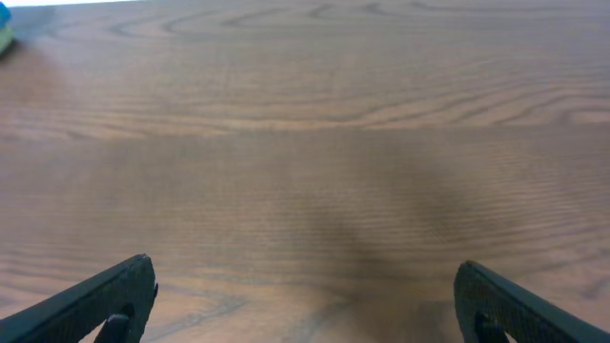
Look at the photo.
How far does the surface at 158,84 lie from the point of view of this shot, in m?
0.413 m
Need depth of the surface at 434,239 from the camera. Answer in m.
0.261 m
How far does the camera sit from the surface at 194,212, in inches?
11.5 in
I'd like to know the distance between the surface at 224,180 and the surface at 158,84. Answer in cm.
19.8 cm
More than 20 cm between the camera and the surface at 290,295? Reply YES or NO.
YES
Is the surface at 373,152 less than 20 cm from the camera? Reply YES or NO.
NO
